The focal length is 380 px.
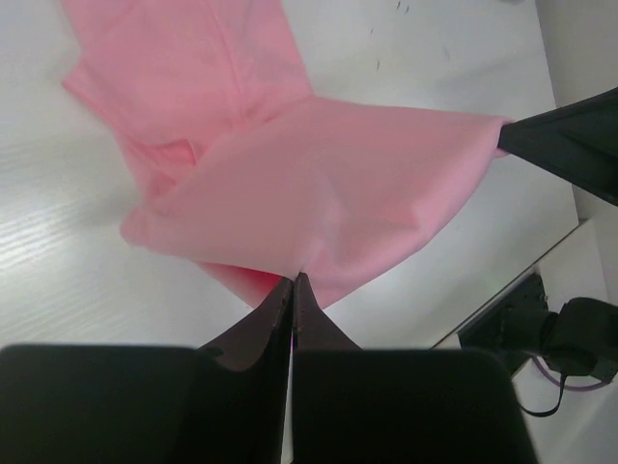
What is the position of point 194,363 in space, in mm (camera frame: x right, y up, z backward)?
(-10, -11, -34)

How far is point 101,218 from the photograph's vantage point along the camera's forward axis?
0.940 ft

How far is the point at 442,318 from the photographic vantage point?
1.580ft

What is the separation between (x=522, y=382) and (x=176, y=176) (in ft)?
1.87

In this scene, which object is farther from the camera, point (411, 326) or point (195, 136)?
point (411, 326)

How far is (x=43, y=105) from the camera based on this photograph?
0.876ft

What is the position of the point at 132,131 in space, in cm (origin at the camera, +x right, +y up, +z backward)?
(-13.8, 8.1, -29.5)

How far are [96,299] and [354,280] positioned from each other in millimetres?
213

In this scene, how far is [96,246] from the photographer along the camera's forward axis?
0.28 meters

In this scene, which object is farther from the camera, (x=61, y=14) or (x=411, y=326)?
(x=411, y=326)

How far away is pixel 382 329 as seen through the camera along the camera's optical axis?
1.413 feet

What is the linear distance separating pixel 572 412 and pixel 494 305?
310 millimetres

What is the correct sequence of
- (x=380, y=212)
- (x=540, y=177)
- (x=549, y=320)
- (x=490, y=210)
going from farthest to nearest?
(x=540, y=177), (x=490, y=210), (x=549, y=320), (x=380, y=212)

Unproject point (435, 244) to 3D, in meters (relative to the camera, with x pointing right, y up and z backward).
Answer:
(0.157, -0.011, -0.472)

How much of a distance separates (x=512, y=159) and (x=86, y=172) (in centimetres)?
54.2

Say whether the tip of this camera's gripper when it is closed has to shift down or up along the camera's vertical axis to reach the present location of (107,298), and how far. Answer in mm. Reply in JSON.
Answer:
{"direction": "down", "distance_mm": 31}

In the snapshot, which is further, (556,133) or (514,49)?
(514,49)

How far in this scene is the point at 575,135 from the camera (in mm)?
226

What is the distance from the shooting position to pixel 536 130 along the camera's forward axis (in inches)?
9.22

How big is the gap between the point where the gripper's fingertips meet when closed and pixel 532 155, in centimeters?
18.6

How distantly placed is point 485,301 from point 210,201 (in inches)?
16.54

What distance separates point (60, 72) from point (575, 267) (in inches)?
29.80

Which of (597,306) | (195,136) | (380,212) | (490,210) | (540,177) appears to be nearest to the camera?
(380,212)

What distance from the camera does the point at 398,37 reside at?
437 millimetres

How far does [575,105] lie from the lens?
225 millimetres

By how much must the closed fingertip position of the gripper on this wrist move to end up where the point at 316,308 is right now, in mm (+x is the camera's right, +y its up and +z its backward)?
(8, -3, 45)

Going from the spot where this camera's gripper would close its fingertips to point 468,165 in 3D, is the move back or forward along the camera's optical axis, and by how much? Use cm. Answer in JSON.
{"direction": "forward", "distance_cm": 7.1}
